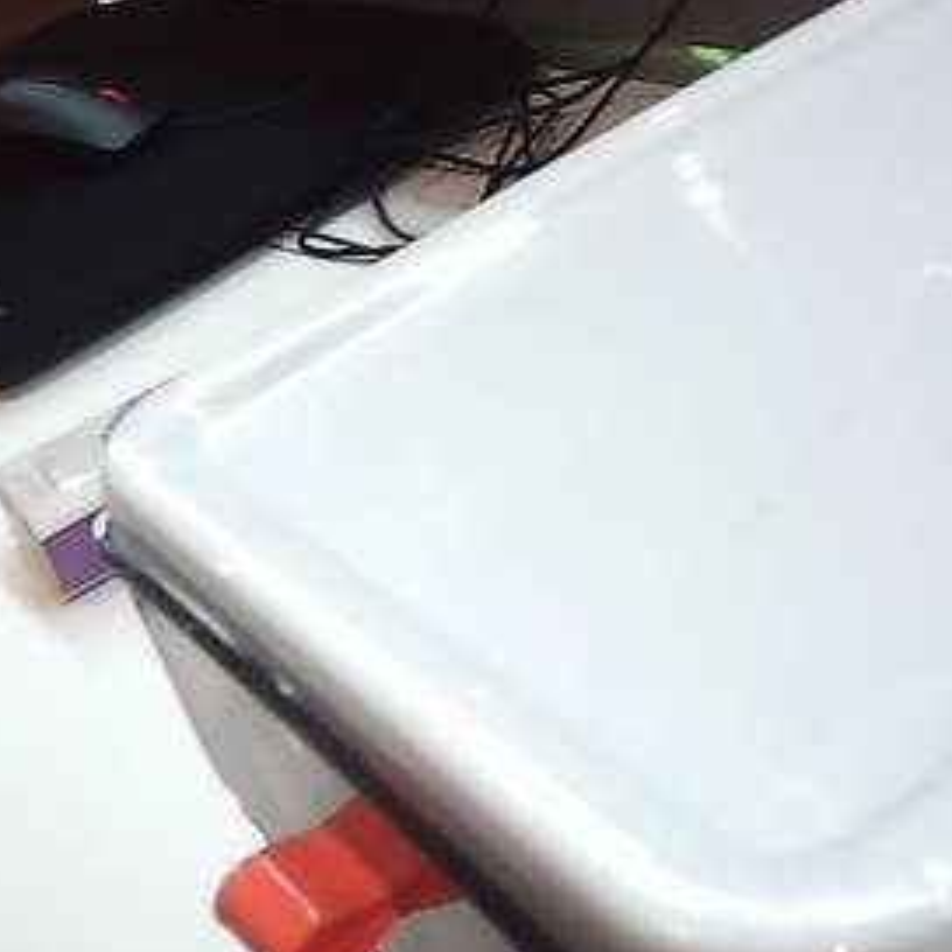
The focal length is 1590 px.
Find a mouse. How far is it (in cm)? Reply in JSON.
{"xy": [47, 120], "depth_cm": 72.1}
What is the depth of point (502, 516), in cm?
16.7
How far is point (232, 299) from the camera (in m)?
0.617
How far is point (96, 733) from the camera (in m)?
0.431
